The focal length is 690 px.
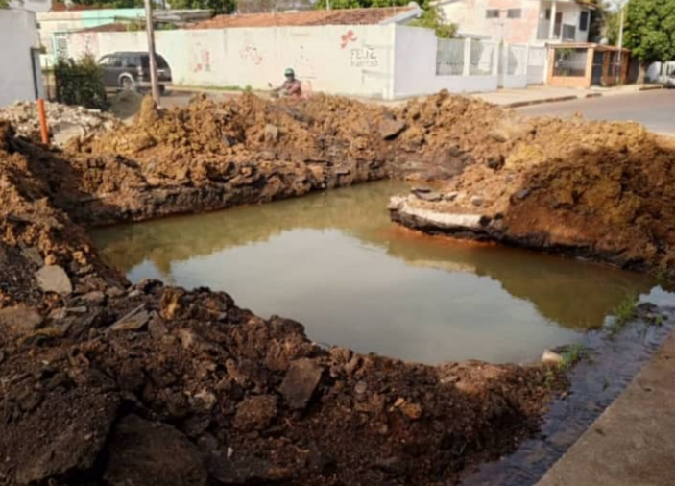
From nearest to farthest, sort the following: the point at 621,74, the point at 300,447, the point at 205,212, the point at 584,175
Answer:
the point at 300,447
the point at 584,175
the point at 205,212
the point at 621,74

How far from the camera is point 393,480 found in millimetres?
4230

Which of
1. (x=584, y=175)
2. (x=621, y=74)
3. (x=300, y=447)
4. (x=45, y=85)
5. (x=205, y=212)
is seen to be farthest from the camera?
(x=621, y=74)

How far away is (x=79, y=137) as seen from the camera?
1348 cm

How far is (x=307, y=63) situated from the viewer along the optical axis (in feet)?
92.3

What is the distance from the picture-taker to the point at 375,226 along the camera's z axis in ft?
39.4

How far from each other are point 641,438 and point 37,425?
3.50 m

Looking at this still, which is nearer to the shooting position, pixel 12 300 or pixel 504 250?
pixel 12 300

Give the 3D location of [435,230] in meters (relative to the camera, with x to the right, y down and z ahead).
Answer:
(1.53, -0.20, 10.79)

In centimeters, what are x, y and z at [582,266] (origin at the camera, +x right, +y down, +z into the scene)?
(338, 33, 956)

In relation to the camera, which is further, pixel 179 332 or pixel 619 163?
pixel 619 163

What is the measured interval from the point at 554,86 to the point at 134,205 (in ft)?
105

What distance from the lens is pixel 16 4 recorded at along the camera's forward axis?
28156mm

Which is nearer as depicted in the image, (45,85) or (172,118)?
(172,118)

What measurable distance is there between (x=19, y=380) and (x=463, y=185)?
915 cm

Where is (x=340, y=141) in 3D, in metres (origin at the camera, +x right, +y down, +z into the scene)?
(0.07, -2.33, 15.92)

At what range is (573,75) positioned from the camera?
4041 cm

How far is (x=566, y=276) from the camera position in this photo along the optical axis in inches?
364

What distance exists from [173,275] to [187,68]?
25.4 metres

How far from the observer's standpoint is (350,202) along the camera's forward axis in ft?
45.6

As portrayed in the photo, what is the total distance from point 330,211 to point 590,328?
646 centimetres

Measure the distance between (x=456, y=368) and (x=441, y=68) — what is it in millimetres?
24873

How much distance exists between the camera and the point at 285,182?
1392 centimetres
